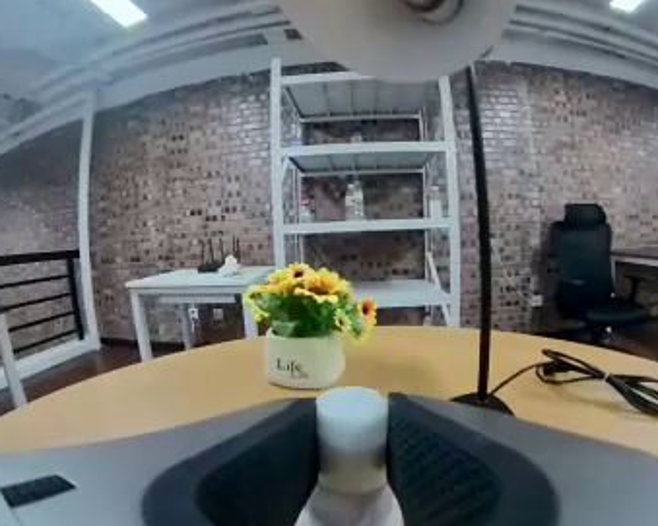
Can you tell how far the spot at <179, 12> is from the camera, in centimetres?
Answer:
196.1
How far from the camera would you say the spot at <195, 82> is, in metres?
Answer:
2.267
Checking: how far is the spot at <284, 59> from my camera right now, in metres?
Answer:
2.140
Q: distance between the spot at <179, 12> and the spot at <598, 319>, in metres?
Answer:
3.958
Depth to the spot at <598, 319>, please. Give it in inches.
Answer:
51.9
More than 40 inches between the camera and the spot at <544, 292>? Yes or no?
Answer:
yes
